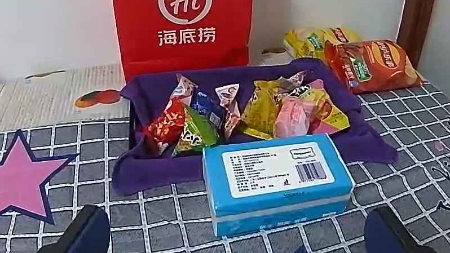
I need the purple cloth-lined tray near column 137, row 172 at the blue box near column 263, row 185. Do I move it left or right in the picture? Return JSON. Answer: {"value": "right"}
Estimate the width of the blue box near column 263, row 185: is it above 0.07 m? Return JSON. Answer: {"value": true}
